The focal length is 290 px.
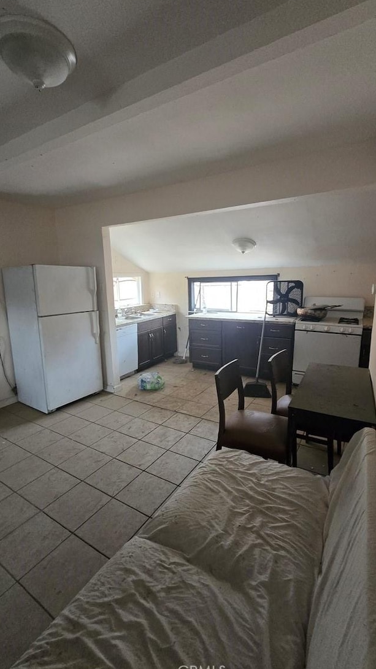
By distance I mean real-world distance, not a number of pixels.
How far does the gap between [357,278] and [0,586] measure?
4411mm

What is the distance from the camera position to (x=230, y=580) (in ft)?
3.25

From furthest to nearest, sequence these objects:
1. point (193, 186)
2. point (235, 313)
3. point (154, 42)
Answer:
1. point (235, 313)
2. point (193, 186)
3. point (154, 42)

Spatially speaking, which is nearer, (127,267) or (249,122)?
(249,122)

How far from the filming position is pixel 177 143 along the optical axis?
1.99m

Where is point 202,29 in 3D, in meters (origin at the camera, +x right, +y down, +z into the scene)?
(0.06, -1.19, 1.09)

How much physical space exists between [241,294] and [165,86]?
12.3 feet

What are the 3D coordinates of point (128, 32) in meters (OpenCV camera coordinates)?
(-0.24, -1.21, 1.12)

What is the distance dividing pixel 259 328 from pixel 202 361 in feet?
3.62

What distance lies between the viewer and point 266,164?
236 cm

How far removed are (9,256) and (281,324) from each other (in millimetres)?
3510

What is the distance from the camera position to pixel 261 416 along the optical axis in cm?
210

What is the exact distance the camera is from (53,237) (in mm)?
3799

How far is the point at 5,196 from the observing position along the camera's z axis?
3.08m

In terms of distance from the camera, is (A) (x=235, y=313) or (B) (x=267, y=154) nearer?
(B) (x=267, y=154)

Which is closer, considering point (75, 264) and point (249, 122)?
point (249, 122)

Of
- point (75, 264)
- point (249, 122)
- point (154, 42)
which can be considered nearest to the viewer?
point (154, 42)

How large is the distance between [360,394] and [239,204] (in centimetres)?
180

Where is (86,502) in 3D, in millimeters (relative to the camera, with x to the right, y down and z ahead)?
(-691, 1142, 1961)

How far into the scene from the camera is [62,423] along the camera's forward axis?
3033mm

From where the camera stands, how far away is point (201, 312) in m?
5.09

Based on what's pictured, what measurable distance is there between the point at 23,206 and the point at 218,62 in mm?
3178

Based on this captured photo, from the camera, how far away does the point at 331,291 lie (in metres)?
3.96
